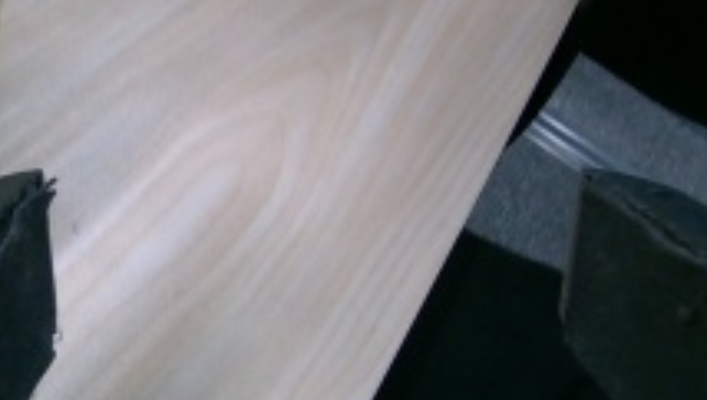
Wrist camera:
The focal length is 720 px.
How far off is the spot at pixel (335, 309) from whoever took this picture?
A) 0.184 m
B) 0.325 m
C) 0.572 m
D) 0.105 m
A
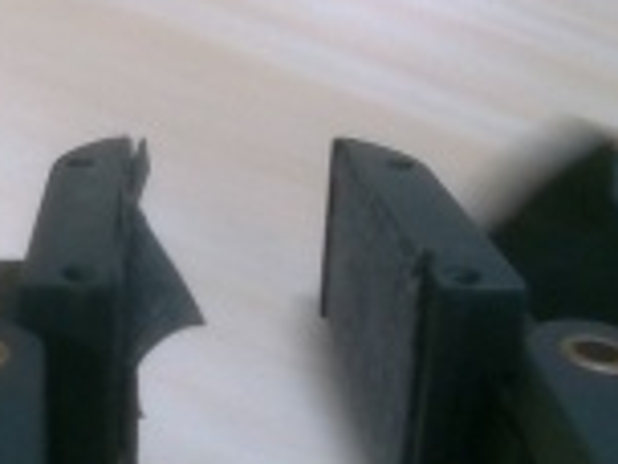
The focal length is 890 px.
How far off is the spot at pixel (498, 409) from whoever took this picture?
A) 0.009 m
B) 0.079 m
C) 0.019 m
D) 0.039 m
B
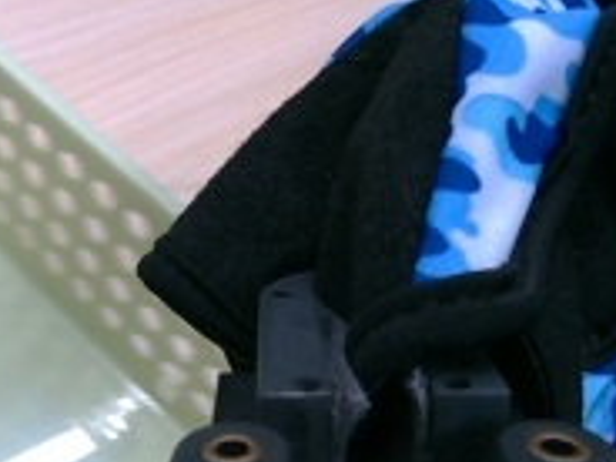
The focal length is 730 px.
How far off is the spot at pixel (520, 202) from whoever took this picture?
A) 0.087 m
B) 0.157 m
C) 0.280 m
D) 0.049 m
A
